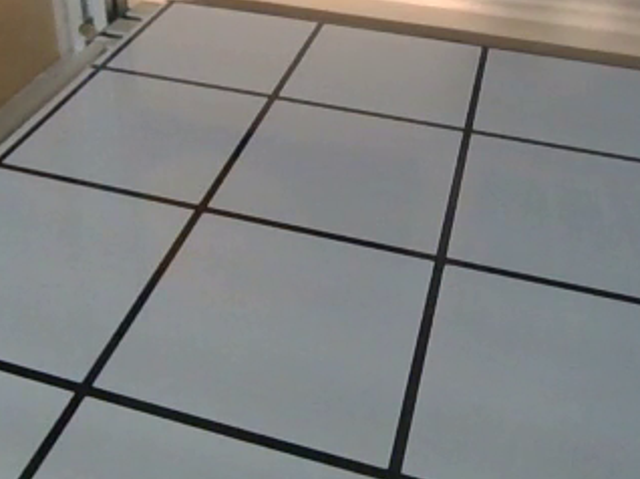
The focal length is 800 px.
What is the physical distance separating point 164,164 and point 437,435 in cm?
17.6

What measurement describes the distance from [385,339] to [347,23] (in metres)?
0.267

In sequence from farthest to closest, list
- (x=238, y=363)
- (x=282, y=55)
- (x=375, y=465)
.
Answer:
1. (x=282, y=55)
2. (x=238, y=363)
3. (x=375, y=465)

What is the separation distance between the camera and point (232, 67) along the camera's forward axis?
434 millimetres

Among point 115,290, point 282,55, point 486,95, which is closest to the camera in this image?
point 115,290

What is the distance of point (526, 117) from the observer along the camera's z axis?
40.3 cm

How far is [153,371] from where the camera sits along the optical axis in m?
0.264

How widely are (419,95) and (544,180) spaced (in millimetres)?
89

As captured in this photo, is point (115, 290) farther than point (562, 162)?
No

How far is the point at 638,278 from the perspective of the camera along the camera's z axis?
312 millimetres

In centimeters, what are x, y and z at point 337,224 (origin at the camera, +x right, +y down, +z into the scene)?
(0.7, -0.7, 33.0)

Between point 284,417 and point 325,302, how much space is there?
2.08 inches

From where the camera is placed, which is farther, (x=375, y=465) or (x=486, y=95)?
(x=486, y=95)

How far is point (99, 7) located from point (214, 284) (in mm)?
287

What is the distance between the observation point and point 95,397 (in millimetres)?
254

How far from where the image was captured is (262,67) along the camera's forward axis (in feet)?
1.428

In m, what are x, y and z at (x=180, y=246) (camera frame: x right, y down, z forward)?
(-0.055, 0.002, 0.314)

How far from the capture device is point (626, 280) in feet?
1.020

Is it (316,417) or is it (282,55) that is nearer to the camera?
(316,417)

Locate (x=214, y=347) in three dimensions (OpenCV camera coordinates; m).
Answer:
(-0.036, 0.036, 0.274)

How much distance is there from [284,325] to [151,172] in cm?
11.1

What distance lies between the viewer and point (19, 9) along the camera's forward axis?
0.460 metres

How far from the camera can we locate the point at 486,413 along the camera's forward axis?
0.259 metres
